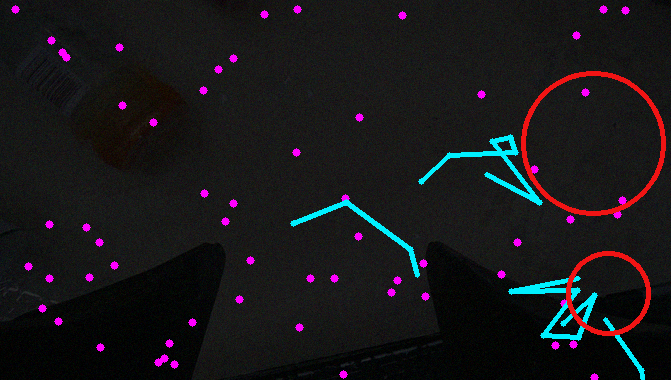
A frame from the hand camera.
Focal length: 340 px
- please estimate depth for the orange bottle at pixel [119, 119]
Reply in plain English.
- It's about 0.195 metres away.
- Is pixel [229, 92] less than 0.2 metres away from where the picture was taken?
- no
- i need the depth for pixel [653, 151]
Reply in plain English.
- Estimated at 0.434 metres.
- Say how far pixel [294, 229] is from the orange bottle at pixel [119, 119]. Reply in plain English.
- About 0.150 metres, straight-line.
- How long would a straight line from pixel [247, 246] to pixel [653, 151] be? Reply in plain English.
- They're about 0.512 metres apart.
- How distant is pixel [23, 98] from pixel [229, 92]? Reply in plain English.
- Roughly 0.137 metres.
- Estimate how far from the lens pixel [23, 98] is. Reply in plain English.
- Depth: 0.233 metres.
